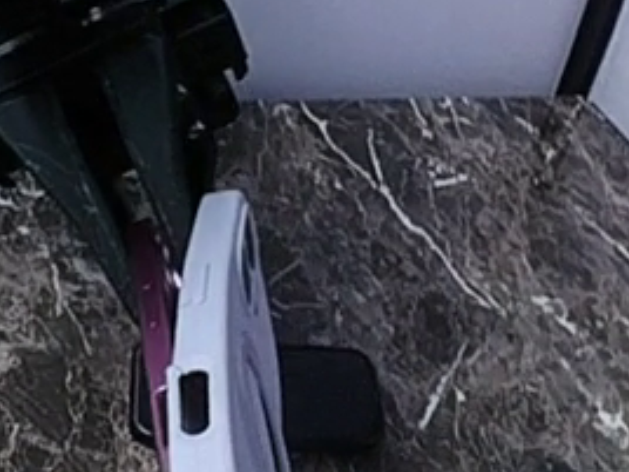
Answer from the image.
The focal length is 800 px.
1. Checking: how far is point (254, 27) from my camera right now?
0.749 metres
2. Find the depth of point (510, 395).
0.529 metres
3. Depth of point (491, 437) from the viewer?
0.501 metres
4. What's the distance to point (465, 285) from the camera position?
0.605 metres
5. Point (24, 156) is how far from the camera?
0.216 metres
